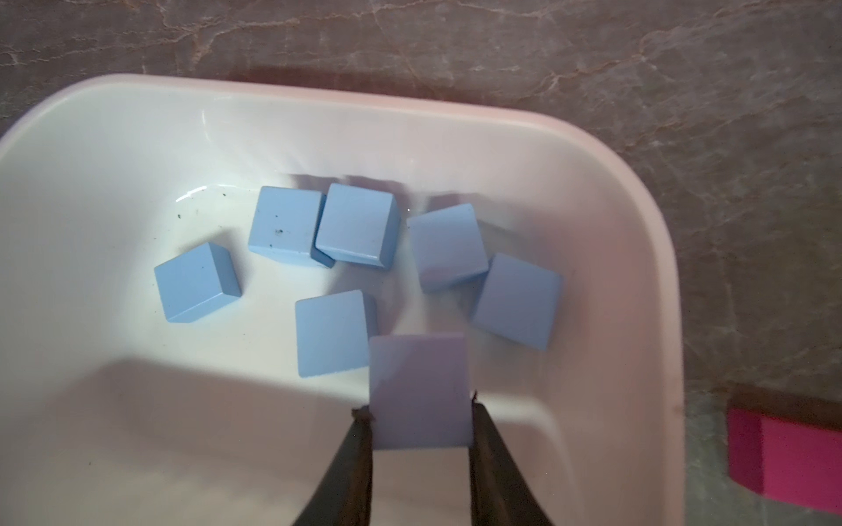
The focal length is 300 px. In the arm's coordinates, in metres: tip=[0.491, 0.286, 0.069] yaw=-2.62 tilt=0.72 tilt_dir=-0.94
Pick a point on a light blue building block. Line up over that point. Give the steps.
Light blue building block: pixel (420, 387)
Going straight down, the gripper lands at: (417, 426)
Error right in the image ≈ 0.003 m
Error up in the image ≈ 0.012 m
Image right, in the arm's axes = (cos(yaw), sin(yaw)) = (cos(-2.62), sin(-2.62)) = (-0.867, -0.498)
Image up, in the arm's axes = (-sin(yaw), cos(yaw)) = (0.498, -0.867)
Move = error right * image right + error up * image up = 0.003 * (-0.867, -0.498) + 0.012 * (0.498, -0.867) = (0.003, -0.012) m
Goal = tip + move = (0.491, 0.286) + (0.003, -0.012) = (0.494, 0.274) m
Length of the move = sqrt(0.003^2 + (-0.012)^2) = 0.012 m
Lined up already (within 0.02 m)? 0.012 < 0.02, so yes
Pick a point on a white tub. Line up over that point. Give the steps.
White tub: pixel (137, 115)
Going straight down, the gripper lands at: (417, 426)
Error right in the image ≈ -0.117 m
Error up in the image ≈ 0.109 m
Image right, in the arm's axes = (cos(yaw), sin(yaw)) = (cos(-2.62), sin(-2.62)) = (-0.867, -0.498)
Image up, in the arm's axes = (-sin(yaw), cos(yaw)) = (0.498, -0.867)
Move = error right * image right + error up * image up = -0.117 * (-0.867, -0.498) + 0.109 * (0.498, -0.867) = (0.156, -0.036) m
Goal = tip + move = (0.491, 0.286) + (0.156, -0.036) = (0.647, 0.250) m
Length of the move = sqrt(0.156^2 + (-0.036)^2) = 0.160 m
Lined up already (within 0.02 m)? 0.160 >= 0.02, so no
